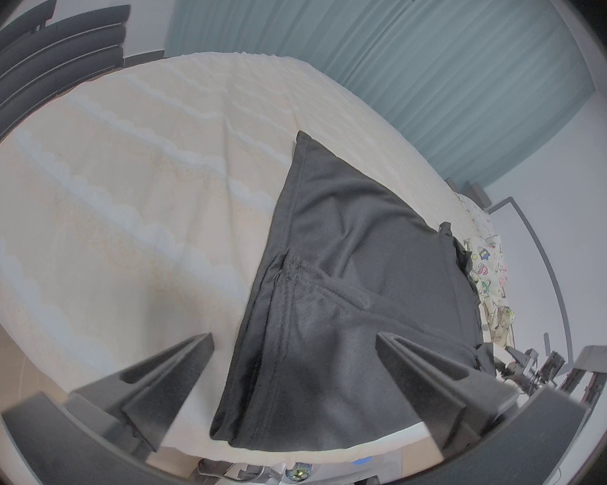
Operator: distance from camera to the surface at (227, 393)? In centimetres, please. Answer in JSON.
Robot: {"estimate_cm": 7.4}
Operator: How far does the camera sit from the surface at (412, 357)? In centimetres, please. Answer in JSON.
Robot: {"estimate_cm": 6.3}
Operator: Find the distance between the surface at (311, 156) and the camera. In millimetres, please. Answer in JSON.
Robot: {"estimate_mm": 211}
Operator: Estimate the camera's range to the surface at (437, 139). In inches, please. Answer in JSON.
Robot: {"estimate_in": 49.4}
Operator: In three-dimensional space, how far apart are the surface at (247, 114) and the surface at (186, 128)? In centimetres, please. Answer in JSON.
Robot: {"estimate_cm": 10.1}
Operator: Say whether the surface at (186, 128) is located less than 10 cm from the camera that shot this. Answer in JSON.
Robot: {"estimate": false}
